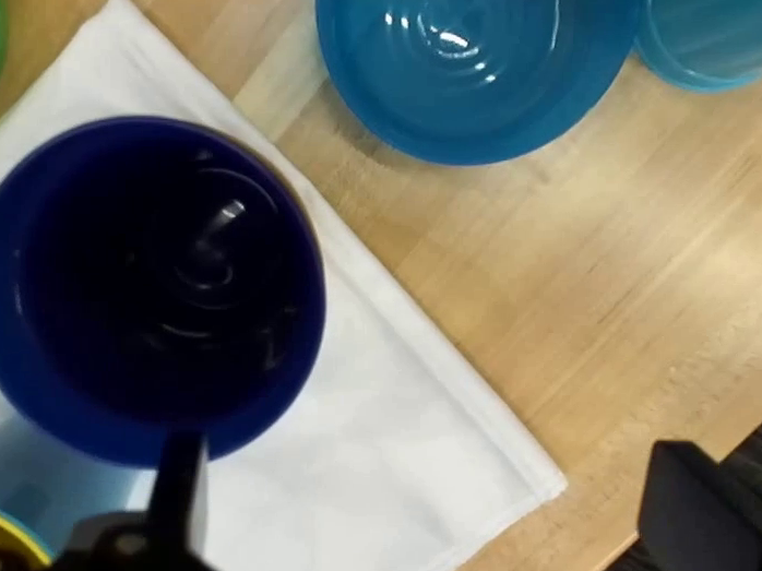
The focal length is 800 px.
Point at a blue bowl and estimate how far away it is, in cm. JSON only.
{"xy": [474, 67], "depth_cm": 34.5}
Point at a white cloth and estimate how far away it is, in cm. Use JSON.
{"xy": [396, 468], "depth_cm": 39.5}
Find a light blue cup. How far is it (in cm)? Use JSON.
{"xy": [722, 32], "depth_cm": 28.0}
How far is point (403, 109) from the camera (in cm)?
34.7
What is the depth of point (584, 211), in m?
0.36
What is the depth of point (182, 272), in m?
0.35
